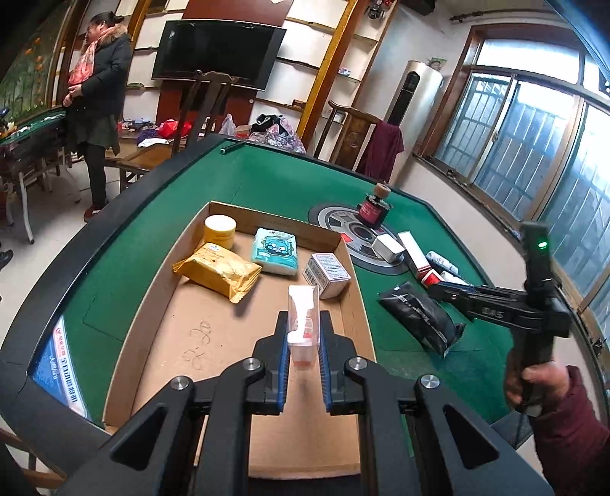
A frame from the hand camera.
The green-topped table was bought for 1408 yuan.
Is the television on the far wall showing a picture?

No, its screen is dark.

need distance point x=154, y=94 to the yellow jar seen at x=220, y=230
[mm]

I get 2670 mm.

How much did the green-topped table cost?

The green-topped table cost 1408 yuan.

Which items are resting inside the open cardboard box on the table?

A yellow jar, a shiny gold packet, a teal and white pack, and a small white box with printing are inside it.

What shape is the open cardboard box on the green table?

The open cardboard box is rectangular.

